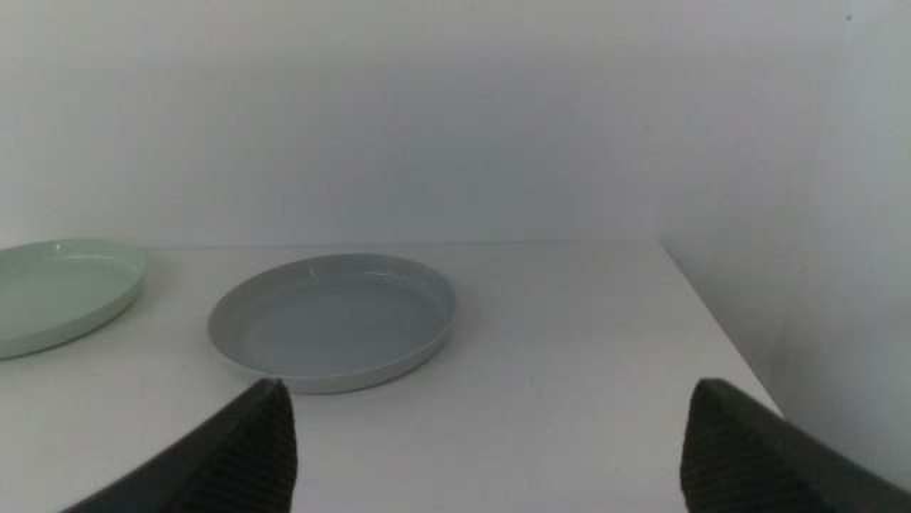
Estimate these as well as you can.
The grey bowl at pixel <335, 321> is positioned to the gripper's left.
